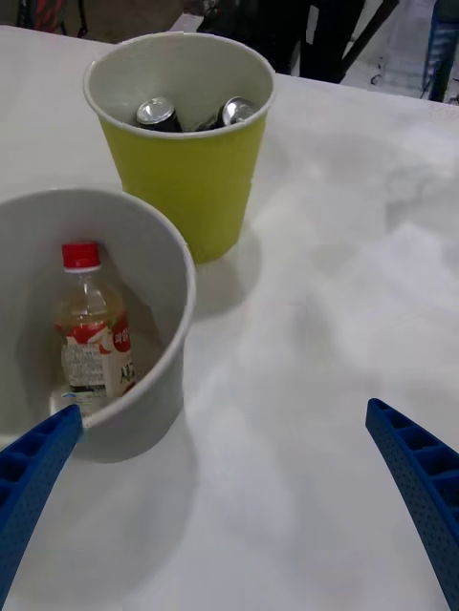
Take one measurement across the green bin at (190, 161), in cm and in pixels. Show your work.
Real size ≈ 17.4 cm
Opposite edges: (99, 123), (255, 161)
Size in the image = sqrt((255 - 99)^2 + (161 - 123)^2) = 161 px
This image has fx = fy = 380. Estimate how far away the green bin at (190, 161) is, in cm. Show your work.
Depth = focal length * real size / size in the image = 380 * 17.4 / 161 = 41.1 cm
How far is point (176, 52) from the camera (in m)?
0.462
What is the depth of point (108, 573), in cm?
36.0
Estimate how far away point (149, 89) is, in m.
0.482
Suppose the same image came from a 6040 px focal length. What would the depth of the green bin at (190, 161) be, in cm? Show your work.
Depth = focal length * real size / size in the image = 6040 * 17.4 / 161 = 652.8 cm
